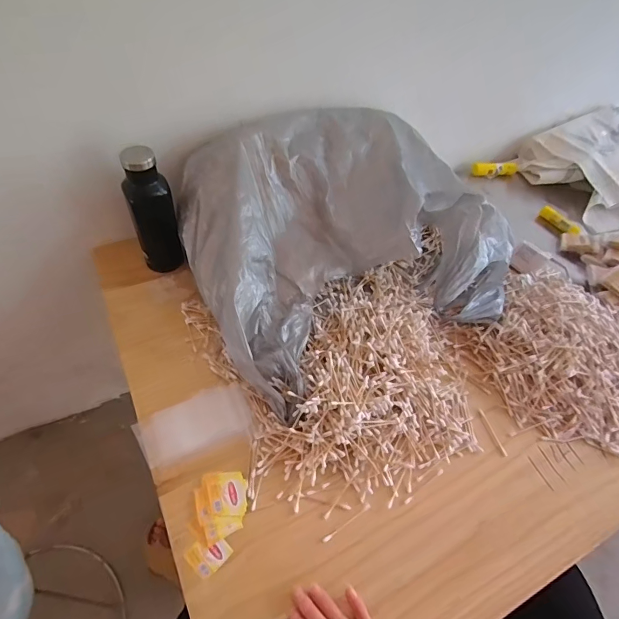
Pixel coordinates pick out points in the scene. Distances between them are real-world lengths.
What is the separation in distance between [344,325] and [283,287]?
0.368 feet

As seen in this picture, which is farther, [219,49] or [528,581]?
[219,49]

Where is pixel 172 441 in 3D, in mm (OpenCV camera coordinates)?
(-177, 171, 541)

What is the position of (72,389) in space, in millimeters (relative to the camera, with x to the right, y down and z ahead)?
(-553, 187, 976)

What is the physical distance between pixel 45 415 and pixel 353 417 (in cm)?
77.4

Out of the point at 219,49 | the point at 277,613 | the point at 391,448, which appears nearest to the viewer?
the point at 277,613

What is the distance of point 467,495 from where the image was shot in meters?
0.534

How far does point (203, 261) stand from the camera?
0.647 m

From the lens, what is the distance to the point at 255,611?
449mm

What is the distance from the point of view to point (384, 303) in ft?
2.149

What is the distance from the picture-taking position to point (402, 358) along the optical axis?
1.942ft

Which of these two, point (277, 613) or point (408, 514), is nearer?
point (277, 613)

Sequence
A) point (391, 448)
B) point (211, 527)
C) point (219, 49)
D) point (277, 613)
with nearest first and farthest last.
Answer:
point (277, 613)
point (211, 527)
point (391, 448)
point (219, 49)

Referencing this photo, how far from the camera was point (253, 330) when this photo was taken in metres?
0.575

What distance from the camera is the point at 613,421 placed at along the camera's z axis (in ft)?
1.943

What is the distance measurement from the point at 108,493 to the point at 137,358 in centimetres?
49.2

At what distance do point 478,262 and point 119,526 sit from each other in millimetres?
905

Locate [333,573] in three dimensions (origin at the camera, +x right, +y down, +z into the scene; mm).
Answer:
(27, 300, 476)

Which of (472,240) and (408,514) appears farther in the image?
(472,240)

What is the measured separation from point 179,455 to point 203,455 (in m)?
0.029

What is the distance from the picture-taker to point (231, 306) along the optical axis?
55.8 centimetres

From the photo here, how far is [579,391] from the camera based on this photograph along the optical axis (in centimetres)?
60.3

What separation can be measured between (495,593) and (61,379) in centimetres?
93.4
